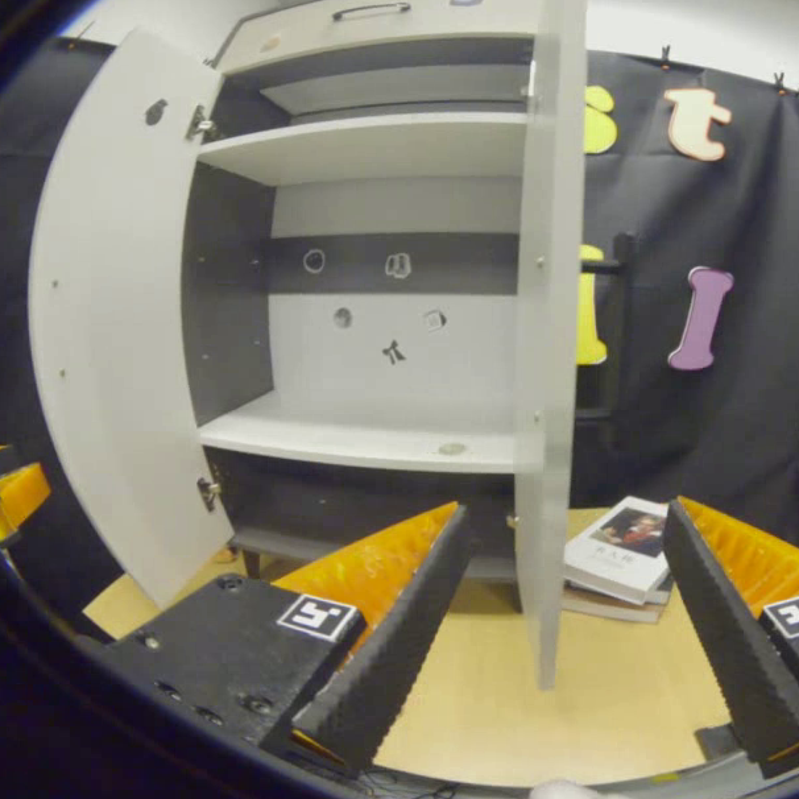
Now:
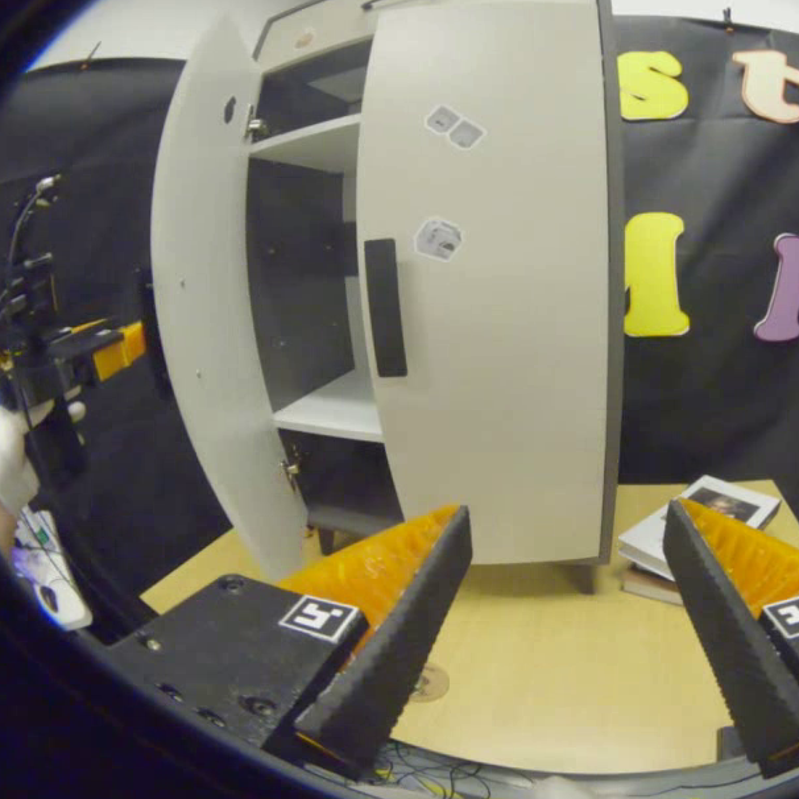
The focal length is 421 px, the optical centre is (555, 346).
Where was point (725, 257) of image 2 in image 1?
[642, 289]
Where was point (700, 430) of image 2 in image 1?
[613, 457]
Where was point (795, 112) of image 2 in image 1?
[717, 150]
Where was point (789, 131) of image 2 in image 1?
[709, 168]
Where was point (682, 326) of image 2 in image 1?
[600, 355]
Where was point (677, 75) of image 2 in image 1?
[608, 111]
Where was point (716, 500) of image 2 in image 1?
[641, 518]
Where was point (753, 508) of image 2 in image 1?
hidden
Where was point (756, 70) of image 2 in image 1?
[684, 108]
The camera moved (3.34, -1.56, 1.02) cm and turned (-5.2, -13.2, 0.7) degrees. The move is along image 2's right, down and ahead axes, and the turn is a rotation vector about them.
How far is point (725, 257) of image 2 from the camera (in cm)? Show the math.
In image 1: (642, 289)
Lens distortion: too large to triangulate
Depth: about 86.8 cm
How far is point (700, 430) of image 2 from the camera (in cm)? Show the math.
In image 1: (613, 457)
Lens distortion: too large to triangulate
Depth: about 99.2 cm
